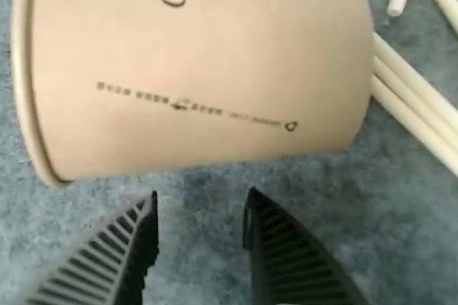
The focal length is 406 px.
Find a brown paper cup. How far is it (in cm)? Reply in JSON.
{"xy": [176, 64], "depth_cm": 9.1}
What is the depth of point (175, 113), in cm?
9.4
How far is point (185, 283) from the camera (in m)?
0.140
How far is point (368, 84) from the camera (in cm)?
10.0
